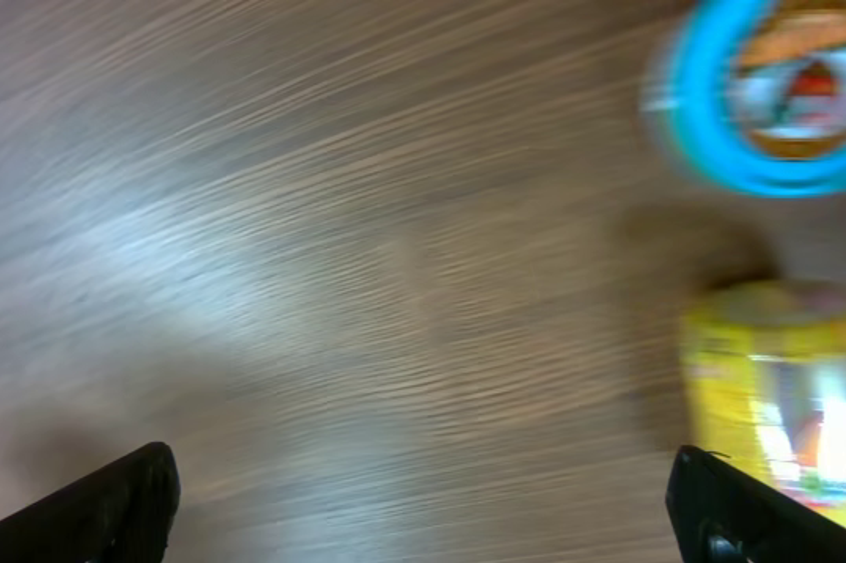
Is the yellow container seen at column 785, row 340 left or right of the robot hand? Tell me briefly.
The answer is right.

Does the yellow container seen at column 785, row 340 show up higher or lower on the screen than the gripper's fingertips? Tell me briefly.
In the photo, the yellow container seen at column 785, row 340 appears higher than the gripper's fingertips.

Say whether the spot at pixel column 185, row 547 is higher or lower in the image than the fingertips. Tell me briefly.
In the image, the spot at pixel column 185, row 547 appears lower than the fingertips.

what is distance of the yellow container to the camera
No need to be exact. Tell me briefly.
Maybe 16 cm.

